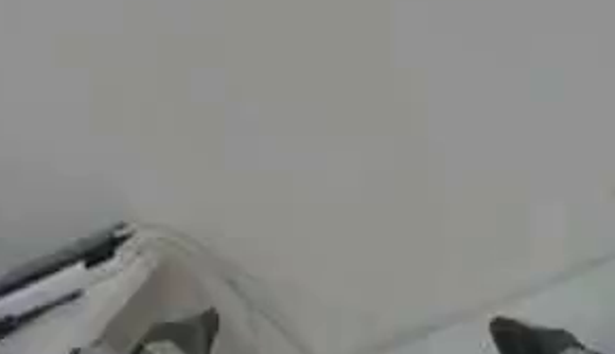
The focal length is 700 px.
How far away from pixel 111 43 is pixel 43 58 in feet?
0.258

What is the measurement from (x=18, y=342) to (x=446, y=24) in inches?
18.95

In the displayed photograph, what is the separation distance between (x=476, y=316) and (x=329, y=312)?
0.510 ft

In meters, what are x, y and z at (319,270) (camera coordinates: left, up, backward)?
(-0.013, -0.099, -0.752)

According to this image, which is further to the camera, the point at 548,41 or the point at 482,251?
the point at 482,251

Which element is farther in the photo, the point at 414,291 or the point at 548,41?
the point at 414,291

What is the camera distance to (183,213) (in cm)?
76.0

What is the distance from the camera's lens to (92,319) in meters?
0.595

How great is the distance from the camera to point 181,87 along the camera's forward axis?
0.721m

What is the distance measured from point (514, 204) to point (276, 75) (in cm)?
27.0

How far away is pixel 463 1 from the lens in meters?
0.648

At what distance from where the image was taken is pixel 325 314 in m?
0.765

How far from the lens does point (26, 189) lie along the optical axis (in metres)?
0.782

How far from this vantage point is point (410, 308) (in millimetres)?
746

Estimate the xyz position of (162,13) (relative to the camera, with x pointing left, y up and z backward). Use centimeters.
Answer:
(14.6, 16.5, -70.2)

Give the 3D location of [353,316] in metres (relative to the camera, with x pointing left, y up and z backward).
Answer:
(-0.050, -0.151, -0.761)

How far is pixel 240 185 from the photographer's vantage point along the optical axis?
74.0cm

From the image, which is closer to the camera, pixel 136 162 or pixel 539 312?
pixel 539 312

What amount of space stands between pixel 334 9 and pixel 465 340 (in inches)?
13.71

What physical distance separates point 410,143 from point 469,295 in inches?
6.88

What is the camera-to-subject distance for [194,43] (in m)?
0.705
